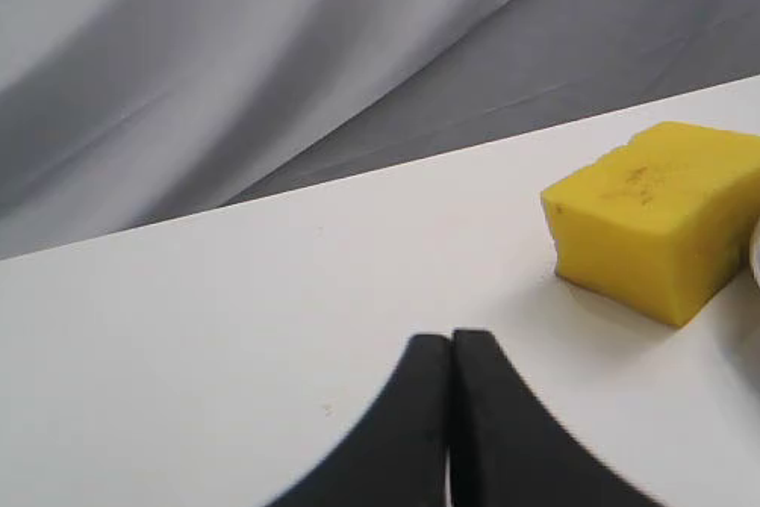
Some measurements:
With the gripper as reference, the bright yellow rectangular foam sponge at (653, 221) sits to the right.
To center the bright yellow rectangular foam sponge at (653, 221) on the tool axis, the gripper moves 108 millimetres to the right and 67 millimetres down.
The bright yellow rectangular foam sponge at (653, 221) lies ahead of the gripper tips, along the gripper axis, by 263 millimetres.
